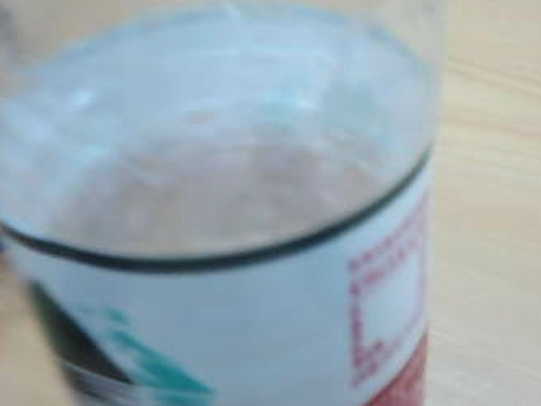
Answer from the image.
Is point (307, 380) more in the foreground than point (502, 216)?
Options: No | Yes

Yes

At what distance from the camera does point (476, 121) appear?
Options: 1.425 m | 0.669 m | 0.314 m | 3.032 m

0.314 m

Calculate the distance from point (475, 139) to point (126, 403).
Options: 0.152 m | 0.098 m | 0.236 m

0.236 m

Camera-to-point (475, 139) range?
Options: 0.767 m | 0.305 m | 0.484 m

0.305 m

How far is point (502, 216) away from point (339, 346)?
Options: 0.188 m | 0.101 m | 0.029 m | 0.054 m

0.188 m

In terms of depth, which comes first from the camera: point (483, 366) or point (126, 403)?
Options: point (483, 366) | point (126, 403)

point (126, 403)

